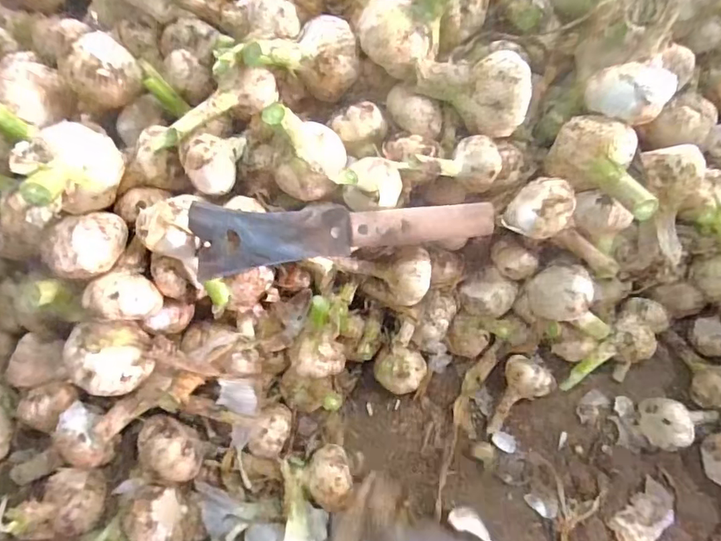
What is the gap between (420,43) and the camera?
40.7 centimetres

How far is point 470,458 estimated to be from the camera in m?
0.48

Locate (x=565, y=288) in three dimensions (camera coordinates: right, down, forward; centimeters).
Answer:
(17.1, 1.5, 42.7)

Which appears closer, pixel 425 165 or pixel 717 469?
pixel 425 165

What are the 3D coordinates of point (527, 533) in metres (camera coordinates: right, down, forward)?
(0.149, 0.236, 0.454)

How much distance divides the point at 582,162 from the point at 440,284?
155 millimetres

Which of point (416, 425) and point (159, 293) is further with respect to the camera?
point (416, 425)

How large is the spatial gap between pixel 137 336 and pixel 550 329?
356 millimetres

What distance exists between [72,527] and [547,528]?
0.42 metres

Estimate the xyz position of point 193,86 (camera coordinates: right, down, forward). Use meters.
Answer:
(-0.146, -0.160, 0.422)

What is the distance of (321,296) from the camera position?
444 millimetres

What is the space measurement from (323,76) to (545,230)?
0.22 m

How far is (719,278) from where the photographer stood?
0.45m

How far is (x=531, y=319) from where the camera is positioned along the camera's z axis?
47.3cm

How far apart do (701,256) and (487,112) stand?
238 millimetres

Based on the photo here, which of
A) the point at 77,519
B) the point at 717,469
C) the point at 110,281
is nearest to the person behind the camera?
the point at 110,281

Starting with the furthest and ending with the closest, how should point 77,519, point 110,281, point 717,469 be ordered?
point 717,469 → point 77,519 → point 110,281

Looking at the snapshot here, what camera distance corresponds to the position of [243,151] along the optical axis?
1.331ft

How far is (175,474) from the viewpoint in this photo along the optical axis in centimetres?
41.6

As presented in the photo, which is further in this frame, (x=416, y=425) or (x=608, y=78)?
(x=416, y=425)

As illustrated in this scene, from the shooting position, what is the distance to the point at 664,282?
0.49m

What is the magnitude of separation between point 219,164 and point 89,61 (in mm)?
146

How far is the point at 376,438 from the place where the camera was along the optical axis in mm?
486
